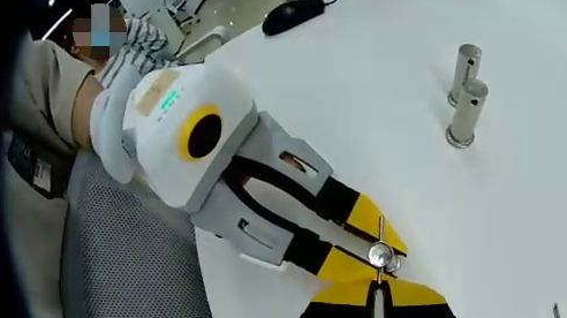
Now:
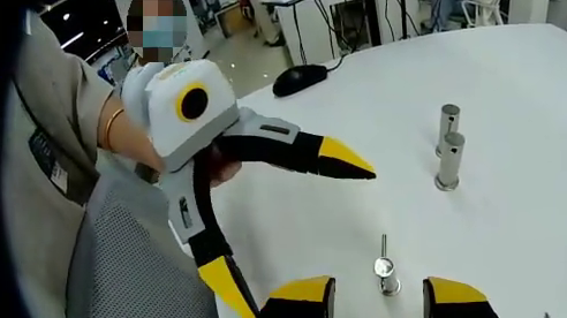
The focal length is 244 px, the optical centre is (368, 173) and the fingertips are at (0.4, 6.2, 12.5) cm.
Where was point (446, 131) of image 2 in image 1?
[463, 77]
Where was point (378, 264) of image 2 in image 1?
[374, 251]
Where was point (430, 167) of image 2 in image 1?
[441, 116]
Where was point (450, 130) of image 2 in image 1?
[468, 76]
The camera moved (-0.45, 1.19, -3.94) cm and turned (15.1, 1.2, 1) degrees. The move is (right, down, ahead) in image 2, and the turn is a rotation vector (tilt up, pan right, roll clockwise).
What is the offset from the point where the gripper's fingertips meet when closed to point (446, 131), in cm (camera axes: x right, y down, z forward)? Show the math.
Match in image 1: (463, 77)
Lens distortion: too large to triangulate
Estimated depth ≈ 24.6 cm
Right of the camera ≈ 8.3 cm
Down from the camera ≈ -4.4 cm
Offset = (right, down, depth) - fingertips = (8.3, -4.4, 24.6) - (0.4, 6.2, 12.5) = (7.9, -10.6, 12.1) cm
Between the fingers? no
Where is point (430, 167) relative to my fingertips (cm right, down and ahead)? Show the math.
Match in image 1: (441, 116)
Lens distortion: too large to triangulate
Estimated depth ≈ 26.9 cm
Right of the camera ≈ 7.0 cm
Down from the camera ≈ -0.7 cm
Offset = (right, down, depth) - fingertips = (7.0, -0.7, 26.9) - (0.4, 6.2, 12.5) = (6.6, -6.9, 14.4) cm
Between the fingers? no
